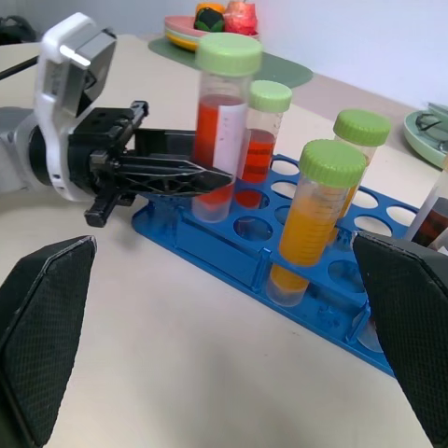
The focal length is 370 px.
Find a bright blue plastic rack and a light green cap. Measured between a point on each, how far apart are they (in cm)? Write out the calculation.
Bright blue plastic rack: at (235, 249), depth: about 27.4 cm
Light green cap: at (231, 55), depth: about 19.9 cm
Gap in the image plane: about 11.1 cm
Depth gap = 27.4 - 19.9 = 7.5 cm
Straight-line distance = sqrt(gap in the image plane^2 + depth gap^2) = sqrt(11.1^2 + 7.5^2) = 13.4 cm
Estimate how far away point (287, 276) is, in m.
0.251
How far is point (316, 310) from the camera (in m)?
0.266
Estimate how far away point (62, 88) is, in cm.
20.7
